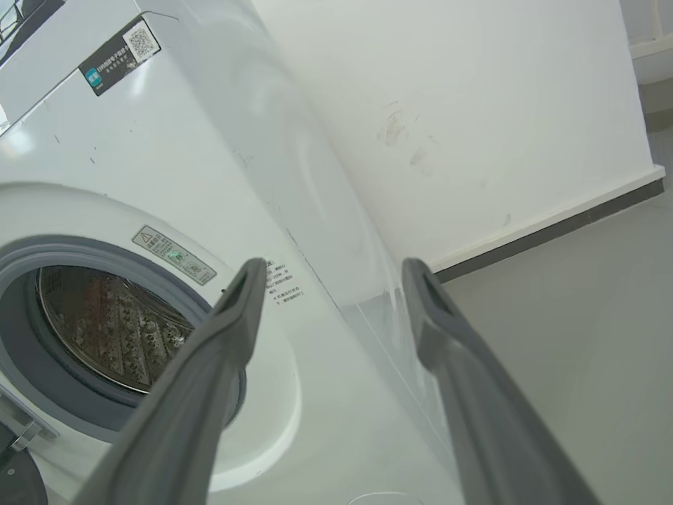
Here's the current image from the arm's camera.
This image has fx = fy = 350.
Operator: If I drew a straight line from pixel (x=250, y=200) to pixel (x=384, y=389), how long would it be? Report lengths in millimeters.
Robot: 254
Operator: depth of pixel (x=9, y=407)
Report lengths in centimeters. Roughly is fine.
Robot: 47
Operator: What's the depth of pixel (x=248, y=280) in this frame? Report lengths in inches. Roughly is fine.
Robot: 4
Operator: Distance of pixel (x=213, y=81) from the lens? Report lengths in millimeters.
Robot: 293
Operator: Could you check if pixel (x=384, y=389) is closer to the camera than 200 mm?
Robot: no
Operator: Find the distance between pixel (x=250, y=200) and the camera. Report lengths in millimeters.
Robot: 288
